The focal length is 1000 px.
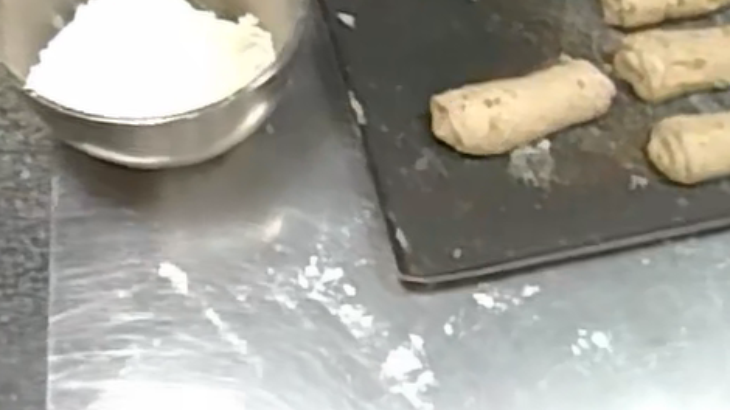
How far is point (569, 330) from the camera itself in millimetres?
724

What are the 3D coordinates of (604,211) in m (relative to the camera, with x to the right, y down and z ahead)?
(0.186, 0.006, 0.775)

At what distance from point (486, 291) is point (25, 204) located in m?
1.03

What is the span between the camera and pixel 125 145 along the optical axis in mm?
679

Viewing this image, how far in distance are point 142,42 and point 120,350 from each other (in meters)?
0.25

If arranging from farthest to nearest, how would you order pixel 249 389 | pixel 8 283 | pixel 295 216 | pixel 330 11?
pixel 8 283 > pixel 330 11 > pixel 295 216 > pixel 249 389

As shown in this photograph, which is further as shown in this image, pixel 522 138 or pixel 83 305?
pixel 522 138

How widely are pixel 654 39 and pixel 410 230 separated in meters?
0.27

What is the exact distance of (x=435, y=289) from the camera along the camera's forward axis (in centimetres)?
72.9

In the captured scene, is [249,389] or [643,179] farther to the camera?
[643,179]

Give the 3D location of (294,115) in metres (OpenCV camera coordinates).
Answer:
(-0.056, -0.070, 0.798)

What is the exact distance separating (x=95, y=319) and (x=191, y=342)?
0.07 meters

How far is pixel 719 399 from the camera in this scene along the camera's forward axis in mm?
710

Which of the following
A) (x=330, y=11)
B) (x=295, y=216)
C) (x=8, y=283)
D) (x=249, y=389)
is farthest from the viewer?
(x=8, y=283)

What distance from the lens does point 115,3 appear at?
0.79 meters

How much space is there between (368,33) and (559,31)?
6.65 inches

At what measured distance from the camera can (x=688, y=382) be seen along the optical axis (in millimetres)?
715

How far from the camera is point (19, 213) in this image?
1556 millimetres

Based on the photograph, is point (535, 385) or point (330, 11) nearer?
point (535, 385)

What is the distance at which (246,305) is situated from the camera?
2.354 feet

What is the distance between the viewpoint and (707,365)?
72.2 centimetres

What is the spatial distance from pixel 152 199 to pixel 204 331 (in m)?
0.12

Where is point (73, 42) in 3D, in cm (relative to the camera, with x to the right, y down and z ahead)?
(-22.6, -12.5, 78.4)
